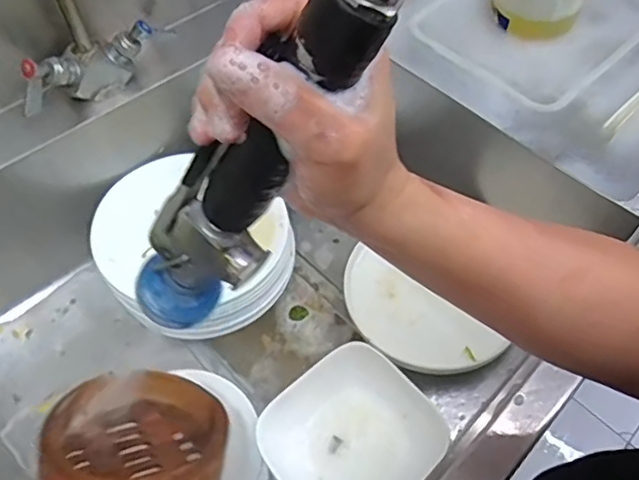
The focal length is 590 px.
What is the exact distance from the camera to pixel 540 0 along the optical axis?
86.4cm

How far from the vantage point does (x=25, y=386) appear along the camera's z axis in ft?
2.448

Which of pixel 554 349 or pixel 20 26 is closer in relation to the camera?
pixel 554 349

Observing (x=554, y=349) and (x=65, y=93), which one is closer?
(x=554, y=349)

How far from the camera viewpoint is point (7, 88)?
2.320ft

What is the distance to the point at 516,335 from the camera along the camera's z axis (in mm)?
316

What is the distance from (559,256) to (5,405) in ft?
2.215

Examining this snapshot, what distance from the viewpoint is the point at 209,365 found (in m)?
0.756

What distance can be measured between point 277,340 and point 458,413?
24.4cm

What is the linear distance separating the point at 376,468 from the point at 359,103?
0.435 metres

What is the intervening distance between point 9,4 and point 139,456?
0.493 meters

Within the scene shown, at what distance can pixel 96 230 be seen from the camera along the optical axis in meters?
0.738

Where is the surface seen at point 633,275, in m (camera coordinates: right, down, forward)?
(0.164, 0.018, 0.294)

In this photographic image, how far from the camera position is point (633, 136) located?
2.588ft

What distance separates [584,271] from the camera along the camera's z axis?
29.3 centimetres

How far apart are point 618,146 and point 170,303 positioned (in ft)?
2.210

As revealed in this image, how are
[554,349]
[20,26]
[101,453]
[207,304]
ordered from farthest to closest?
[20,26], [101,453], [207,304], [554,349]

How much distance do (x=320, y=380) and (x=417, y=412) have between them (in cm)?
10.1

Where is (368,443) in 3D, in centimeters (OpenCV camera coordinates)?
(5.1, 19.7, 58.3)

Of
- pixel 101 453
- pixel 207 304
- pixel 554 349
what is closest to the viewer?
pixel 554 349

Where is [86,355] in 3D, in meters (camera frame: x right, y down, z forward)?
(-0.279, 0.139, 0.760)

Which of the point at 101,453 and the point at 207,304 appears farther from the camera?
the point at 101,453

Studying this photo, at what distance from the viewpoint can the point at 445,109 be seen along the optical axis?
28.59 inches
